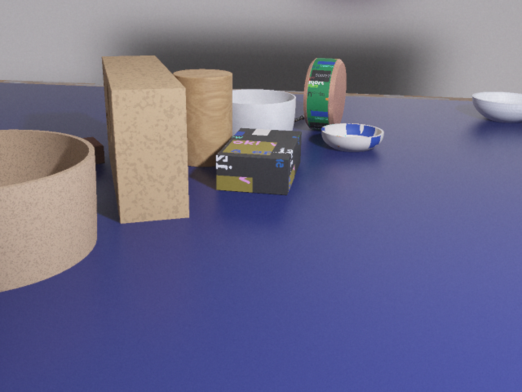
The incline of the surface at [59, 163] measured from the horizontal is 87 deg.
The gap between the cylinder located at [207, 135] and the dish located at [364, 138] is 10.4 cm.
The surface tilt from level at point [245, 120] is 87 deg.
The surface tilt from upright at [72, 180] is 1 deg.
